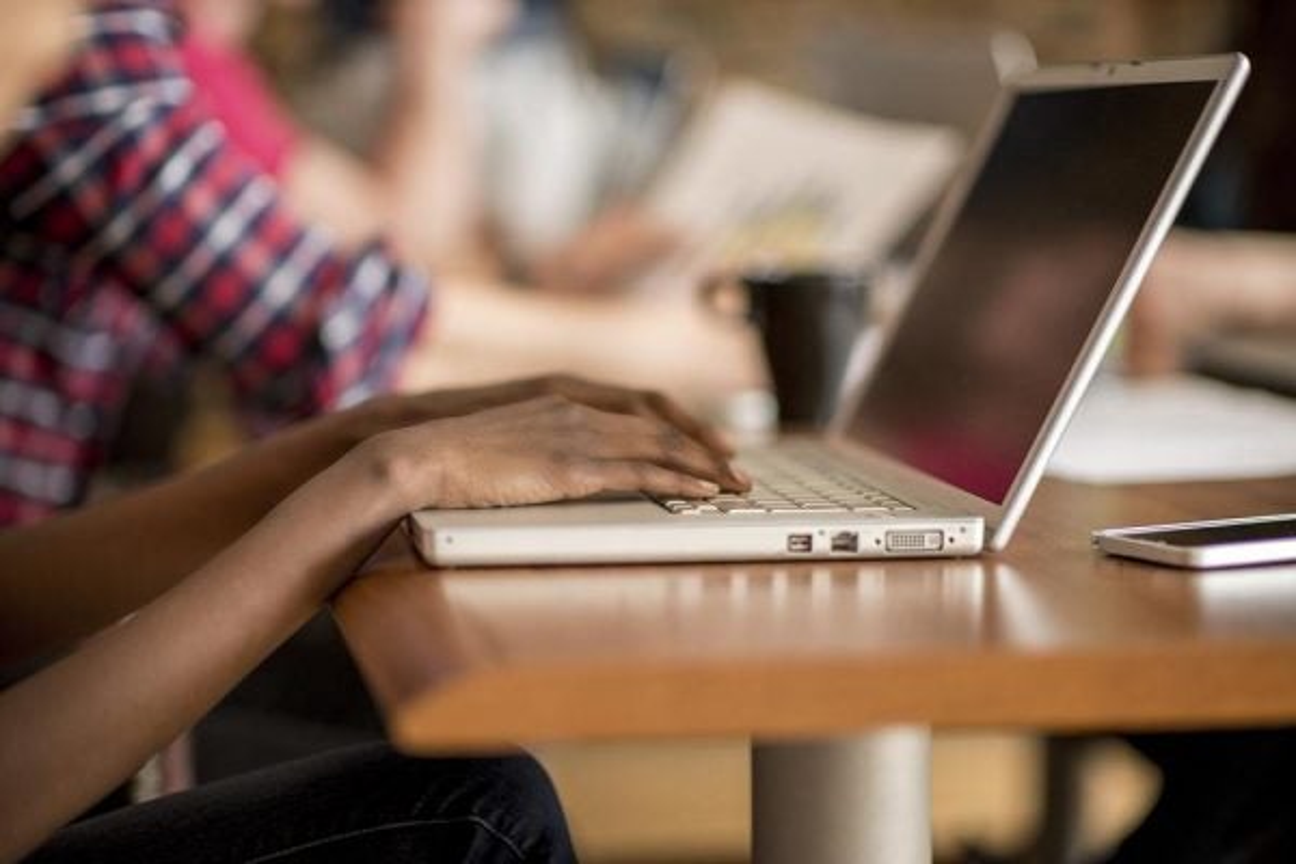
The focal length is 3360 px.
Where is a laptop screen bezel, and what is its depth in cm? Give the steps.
Position in the image: (1115, 301)
Endpoints: (921, 491), (1184, 59)
Span in pixels = sqrt((1184 - 921)^2 + (491 - 59)^2) = 506 px
True span ≈ 21.6 cm
Depth = focal length * true span / span in pixels = 3360 * 21.6 / 506 = 143.4 cm
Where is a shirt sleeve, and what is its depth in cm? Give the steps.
Position in the image: (219, 243)
Endpoints: (50, 104), (383, 385)
Span in pixels = sqrt((383 - 50)^2 + (385 - 104)^2) = 436 px
True span ≈ 27.6 cm
Depth = focal length * true span / span in pixels = 3360 * 27.6 / 436 = 212.7 cm
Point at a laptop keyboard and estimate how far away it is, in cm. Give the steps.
Position in the image: (795, 489)
Endpoints: (655, 500), (908, 504)
Span in pixels = sqrt((908 - 655)^2 + (504 - 500)^2) = 253 px
True span ≈ 11.7 cm
Depth = focal length * true span / span in pixels = 3360 * 11.7 / 253 = 155.4 cm
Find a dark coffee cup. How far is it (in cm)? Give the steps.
Position in the image: (800, 331)
Endpoints: (770, 271), (834, 407)
Span in pixels = sqrt((834 - 770)^2 + (407 - 271)^2) = 150 px
True span ≈ 8.6 cm
Depth = focal length * true span / span in pixels = 3360 * 8.6 / 150 = 192.6 cm
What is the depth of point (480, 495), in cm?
143.6
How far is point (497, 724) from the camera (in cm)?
121.7
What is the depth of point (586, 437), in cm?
145.2
